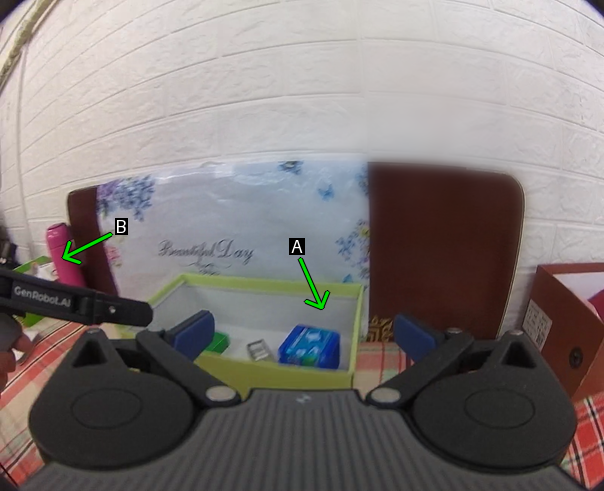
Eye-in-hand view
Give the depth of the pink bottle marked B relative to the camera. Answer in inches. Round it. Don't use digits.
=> eighteen inches
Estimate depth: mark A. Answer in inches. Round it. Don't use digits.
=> fifteen inches
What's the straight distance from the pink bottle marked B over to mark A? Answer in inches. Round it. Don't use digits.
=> twenty-two inches
